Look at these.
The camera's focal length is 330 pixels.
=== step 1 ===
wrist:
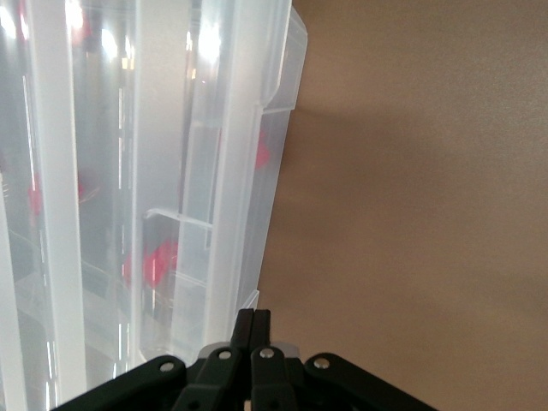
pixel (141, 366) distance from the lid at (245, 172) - 0.100 m
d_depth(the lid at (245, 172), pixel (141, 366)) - 0.066 m
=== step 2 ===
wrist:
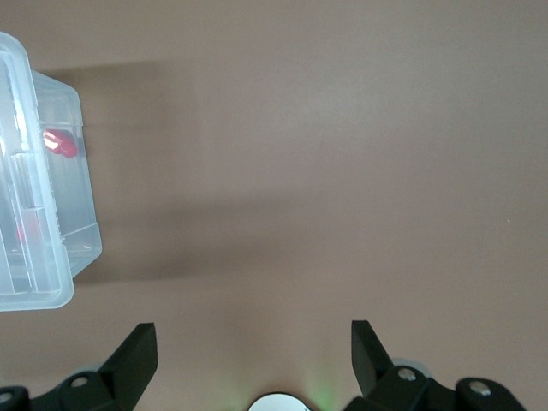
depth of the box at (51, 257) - 0.480 m
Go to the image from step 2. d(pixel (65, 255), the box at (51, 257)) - 0.018 m
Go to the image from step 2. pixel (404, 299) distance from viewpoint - 0.664 m
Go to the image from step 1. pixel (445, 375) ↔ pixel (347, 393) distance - 0.260 m
